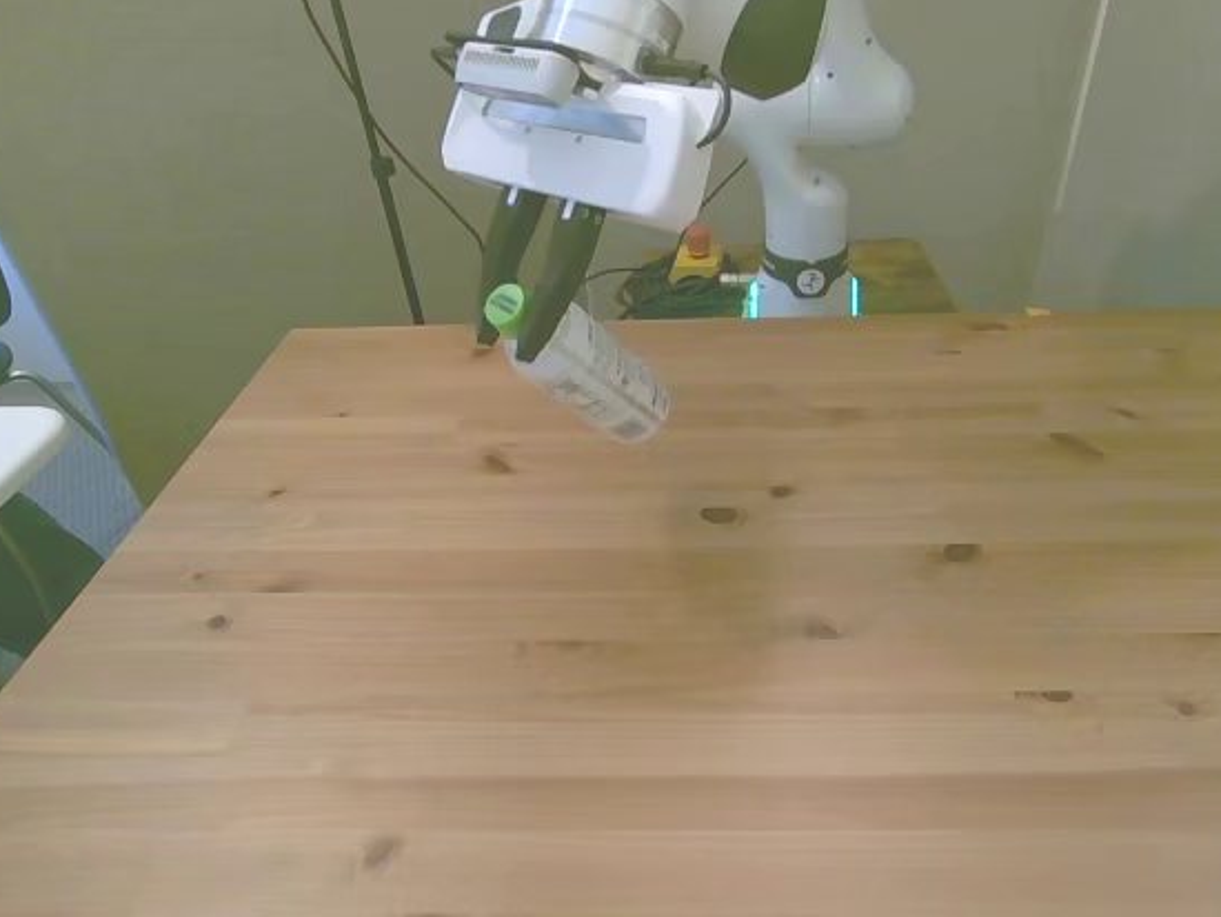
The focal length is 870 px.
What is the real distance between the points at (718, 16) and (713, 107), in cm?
13.5
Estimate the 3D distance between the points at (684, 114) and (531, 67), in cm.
12.5
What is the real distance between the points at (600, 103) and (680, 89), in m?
0.056
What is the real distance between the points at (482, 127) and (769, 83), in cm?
19.9
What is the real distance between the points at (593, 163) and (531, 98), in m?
0.078
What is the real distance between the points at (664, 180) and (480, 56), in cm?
17.9
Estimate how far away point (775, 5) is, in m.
0.572
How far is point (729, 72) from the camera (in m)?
0.605
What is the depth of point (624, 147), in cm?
49.3
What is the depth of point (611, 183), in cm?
49.4
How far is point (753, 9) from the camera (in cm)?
57.4
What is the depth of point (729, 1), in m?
0.575
